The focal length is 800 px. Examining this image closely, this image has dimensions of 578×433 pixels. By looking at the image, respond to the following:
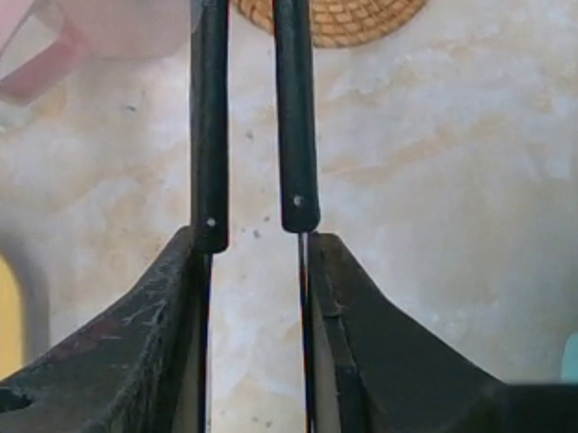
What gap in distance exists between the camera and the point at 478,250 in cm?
33.9

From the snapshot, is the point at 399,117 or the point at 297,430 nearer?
the point at 297,430

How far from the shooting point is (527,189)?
1.127 feet

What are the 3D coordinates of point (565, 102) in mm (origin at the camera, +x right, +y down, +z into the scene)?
(122, -50, 350)

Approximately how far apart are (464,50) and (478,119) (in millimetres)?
32

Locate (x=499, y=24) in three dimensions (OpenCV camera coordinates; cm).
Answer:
(9.5, -8.7, 35.5)

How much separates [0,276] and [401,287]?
0.162 m

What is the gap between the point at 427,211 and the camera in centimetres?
34.1

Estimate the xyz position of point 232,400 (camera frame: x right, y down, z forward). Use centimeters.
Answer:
(-2.3, 7.3, 32.8)

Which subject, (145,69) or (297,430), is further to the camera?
(145,69)

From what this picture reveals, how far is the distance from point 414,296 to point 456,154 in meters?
0.064

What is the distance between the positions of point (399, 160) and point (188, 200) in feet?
0.301

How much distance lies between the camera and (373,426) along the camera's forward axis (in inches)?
2.65

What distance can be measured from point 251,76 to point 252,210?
0.194 ft

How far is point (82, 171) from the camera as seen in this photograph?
1.122ft

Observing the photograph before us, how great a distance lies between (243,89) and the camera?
13.70 inches

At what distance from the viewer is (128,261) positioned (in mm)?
336

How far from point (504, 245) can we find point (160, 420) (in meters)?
0.277

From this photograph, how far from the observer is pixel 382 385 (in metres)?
0.080

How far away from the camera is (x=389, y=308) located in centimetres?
10.5
